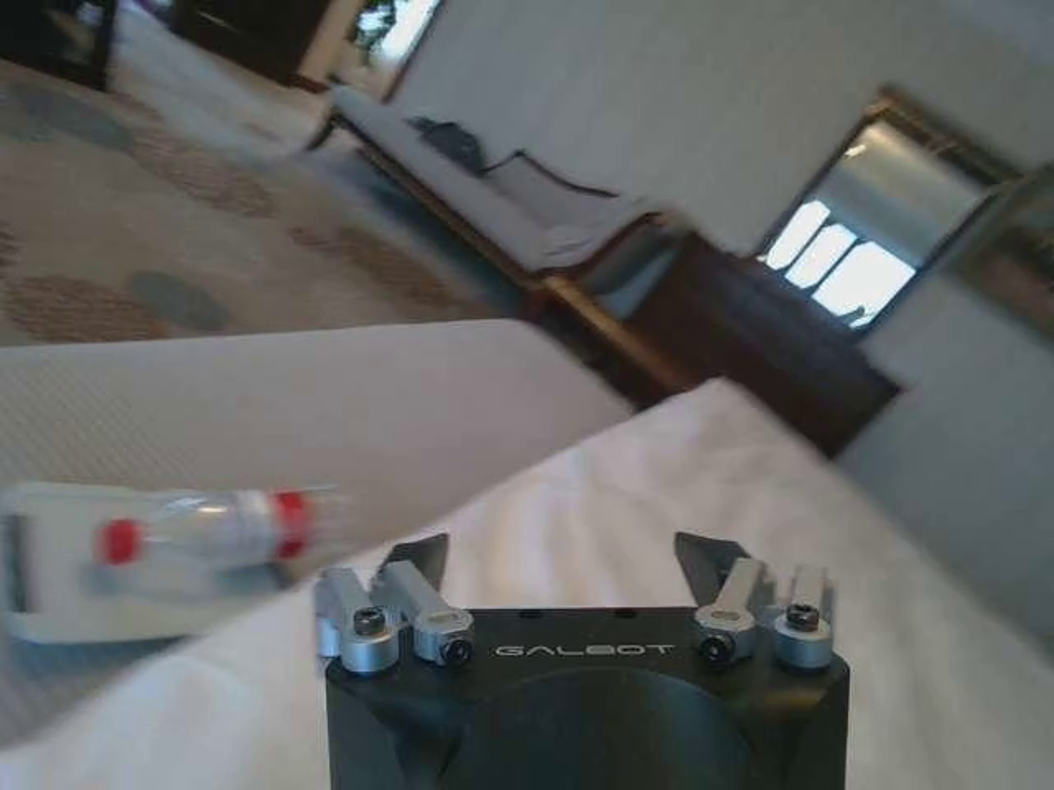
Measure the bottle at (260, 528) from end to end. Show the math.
Real span: about 19.7 cm
Endpoints: (97, 537), (353, 524)
Span in the image = sqrt((353 - 97)^2 + (537 - 524)^2) = 256 px
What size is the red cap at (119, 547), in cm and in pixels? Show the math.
Real span: about 3.1 cm
Endpoints: (119, 519), (119, 563)
Span in the image = 563 - 519 = 44 px
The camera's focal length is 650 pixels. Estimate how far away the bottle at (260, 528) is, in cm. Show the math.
Distance = focal length * real span / span in the image = 650 * 19.7 / 256 = 50.0 cm
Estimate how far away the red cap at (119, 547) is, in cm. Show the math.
Distance = focal length * real span / span in the image = 650 * 3.1 / 44 = 45.8 cm
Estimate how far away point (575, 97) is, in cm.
356.2
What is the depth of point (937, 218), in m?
3.00
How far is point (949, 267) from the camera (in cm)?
302.2
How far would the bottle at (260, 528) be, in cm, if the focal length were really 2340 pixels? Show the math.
Distance = focal length * real span / span in the image = 2340 * 19.7 / 256 = 180.1 cm
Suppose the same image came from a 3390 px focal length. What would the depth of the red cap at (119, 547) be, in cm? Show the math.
Distance = focal length * real span / span in the image = 3390 * 3.1 / 44 = 238.8 cm
